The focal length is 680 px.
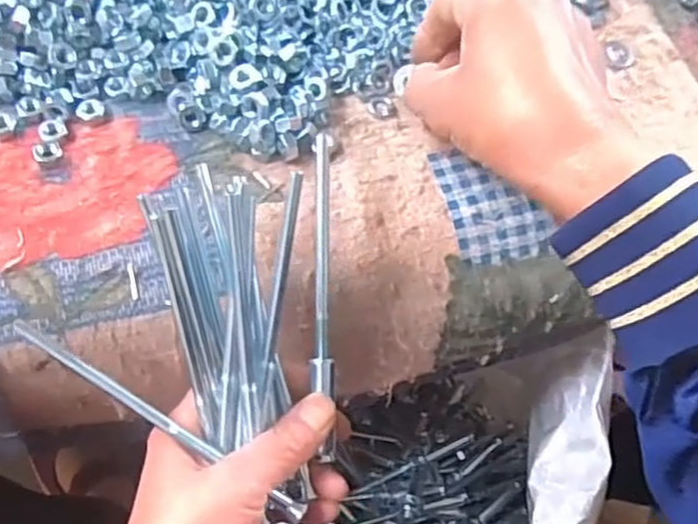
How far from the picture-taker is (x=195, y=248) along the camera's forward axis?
27.4 centimetres

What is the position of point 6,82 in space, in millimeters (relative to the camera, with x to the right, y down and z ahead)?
(-181, -93, 347)

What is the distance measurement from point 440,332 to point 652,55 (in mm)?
195

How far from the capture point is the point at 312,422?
285 mm

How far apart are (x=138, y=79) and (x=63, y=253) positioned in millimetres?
105

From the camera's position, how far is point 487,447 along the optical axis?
1.976ft

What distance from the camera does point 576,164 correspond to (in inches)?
11.12

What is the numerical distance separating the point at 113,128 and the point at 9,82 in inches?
2.36

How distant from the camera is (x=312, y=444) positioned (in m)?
0.280

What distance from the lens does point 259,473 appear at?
0.264 m

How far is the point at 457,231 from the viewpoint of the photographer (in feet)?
1.140

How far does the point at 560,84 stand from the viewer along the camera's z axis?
300 mm

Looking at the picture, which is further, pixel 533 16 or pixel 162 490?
pixel 533 16

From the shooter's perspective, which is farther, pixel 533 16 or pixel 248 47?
pixel 248 47

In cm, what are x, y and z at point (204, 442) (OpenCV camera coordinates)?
(-6.3, 7.8, 28.1)

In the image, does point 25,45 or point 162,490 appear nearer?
point 162,490

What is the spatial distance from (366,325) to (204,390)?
0.319 feet

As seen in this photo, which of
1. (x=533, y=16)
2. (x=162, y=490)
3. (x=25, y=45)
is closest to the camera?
(x=162, y=490)

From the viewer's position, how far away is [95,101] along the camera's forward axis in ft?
1.157

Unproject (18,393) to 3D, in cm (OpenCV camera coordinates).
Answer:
(-15.7, 6.2, 30.1)

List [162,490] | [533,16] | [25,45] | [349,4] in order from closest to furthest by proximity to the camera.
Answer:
[162,490]
[533,16]
[25,45]
[349,4]

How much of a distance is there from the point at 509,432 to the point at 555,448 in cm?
15.4
